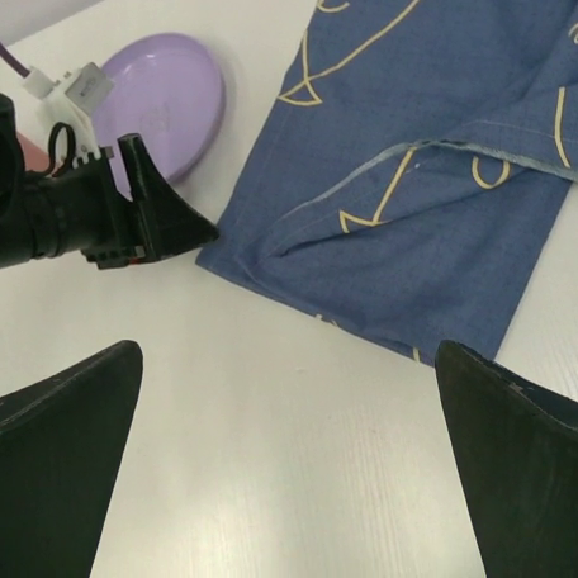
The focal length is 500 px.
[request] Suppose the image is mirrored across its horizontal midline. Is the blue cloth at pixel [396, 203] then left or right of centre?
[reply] Right
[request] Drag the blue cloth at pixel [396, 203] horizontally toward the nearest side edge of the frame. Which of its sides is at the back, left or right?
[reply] Left
